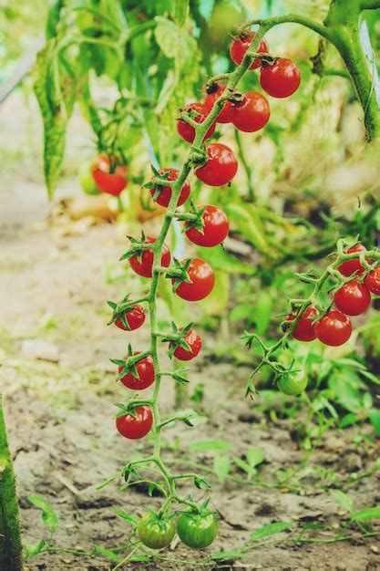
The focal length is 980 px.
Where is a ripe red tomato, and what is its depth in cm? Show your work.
Location: (197, 281)
Edges: (187, 300), (206, 262)
Size in the image = √((206 - 187)² + (300 - 262)²) = 42 px
Physical size ≈ 2.7 cm
Depth = focal length · physical size / size in the image = 980 · 2.7 / 42 = 63.0 cm
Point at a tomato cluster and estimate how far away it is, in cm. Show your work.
Location: (344, 305)
Edges: (310, 340), (377, 265)
Size in the image = √((377 - 310)² + (340 - 265)²) = 101 px
Physical size ≈ 6.6 cm
Depth = focal length · physical size / size in the image = 980 · 6.6 / 101 = 64.0 cm
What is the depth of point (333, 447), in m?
0.97
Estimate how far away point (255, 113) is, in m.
0.61
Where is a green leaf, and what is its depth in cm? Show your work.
Location: (210, 446)
Edges: (189, 447), (231, 445)
Size in the image = √((231 - 189)² + (447 - 445)²) = 42 px
Physical size ≈ 3.6 cm
Depth = focal length · physical size / size in the image = 980 · 3.6 / 42 = 84.0 cm
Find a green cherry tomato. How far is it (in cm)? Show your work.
Location: (197, 529)
Edges: (177, 526), (217, 532)
Size in the image = √((217 - 177)² + (532 - 526)²) = 40 px
Physical size ≈ 2.6 cm
Depth = focal length · physical size / size in the image = 980 · 2.6 / 40 = 63.7 cm
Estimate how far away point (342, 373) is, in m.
0.97
